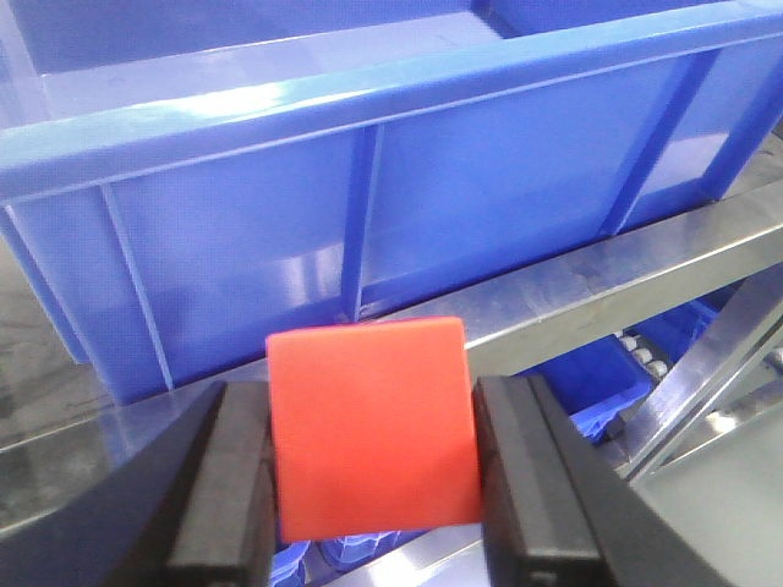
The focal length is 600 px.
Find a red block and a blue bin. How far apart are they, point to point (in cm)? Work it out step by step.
Red block: pixel (373, 431), depth ≈ 10.2 cm
Blue bin: pixel (229, 174), depth ≈ 22.9 cm
Offset in the image plane ≈ 8.4 cm
Depth offset = 22.9 − 10.2 = 12.7 cm
Straight-line distance = √(offset in the image plane² + depth offset²) = √(8.4² + 12.7²) = 15.2 cm
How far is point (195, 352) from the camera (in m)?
0.294
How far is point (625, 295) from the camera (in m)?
0.375
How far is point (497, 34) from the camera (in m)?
0.598
